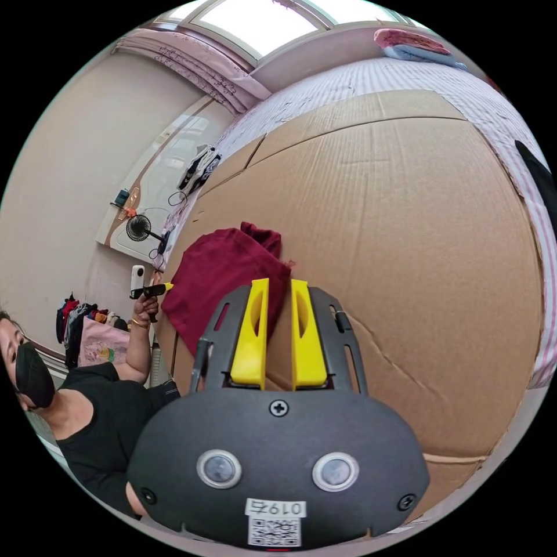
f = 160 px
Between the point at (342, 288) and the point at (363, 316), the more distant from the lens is the point at (342, 288).
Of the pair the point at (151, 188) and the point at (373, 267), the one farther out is the point at (151, 188).
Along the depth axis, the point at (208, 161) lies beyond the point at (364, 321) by 108.8 centimeters.
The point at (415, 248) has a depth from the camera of 18.2 centimeters.
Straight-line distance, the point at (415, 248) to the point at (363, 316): 12.5 centimeters.
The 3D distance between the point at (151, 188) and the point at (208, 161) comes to 99.7 centimeters.
